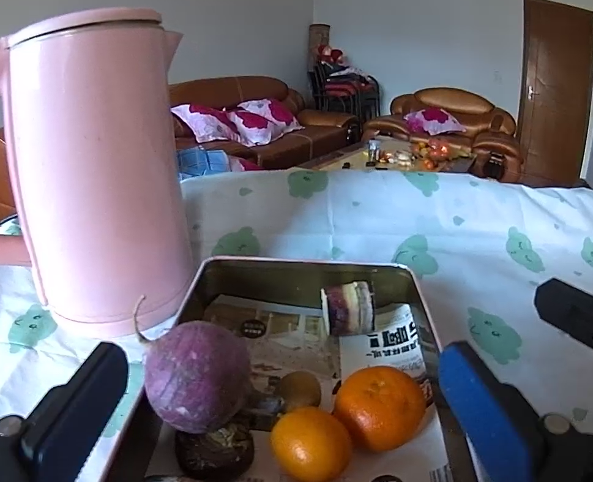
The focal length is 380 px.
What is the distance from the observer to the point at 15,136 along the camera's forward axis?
0.622 ft

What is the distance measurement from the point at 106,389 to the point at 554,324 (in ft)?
0.531

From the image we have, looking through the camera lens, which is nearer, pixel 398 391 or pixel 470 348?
pixel 470 348

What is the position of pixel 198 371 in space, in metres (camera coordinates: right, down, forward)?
(-0.039, 0.052, 0.139)

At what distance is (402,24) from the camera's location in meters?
3.685

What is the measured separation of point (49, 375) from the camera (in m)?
0.203

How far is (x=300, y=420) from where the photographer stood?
0.158 meters

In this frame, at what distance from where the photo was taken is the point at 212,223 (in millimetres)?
374

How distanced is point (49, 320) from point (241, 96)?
10.010 feet

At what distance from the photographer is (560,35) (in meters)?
2.873

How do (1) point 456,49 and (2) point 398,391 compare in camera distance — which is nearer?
(2) point 398,391

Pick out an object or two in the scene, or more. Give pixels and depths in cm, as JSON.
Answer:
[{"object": "table", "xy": [477, 211], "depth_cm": 39.4}]

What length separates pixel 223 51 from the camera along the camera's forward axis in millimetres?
3060

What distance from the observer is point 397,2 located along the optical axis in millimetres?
3612

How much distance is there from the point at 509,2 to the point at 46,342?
464.7 centimetres

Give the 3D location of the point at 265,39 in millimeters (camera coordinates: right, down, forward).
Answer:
(-311, -2101, 3496)

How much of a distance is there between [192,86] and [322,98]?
173.1cm

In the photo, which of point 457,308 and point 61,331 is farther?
point 457,308
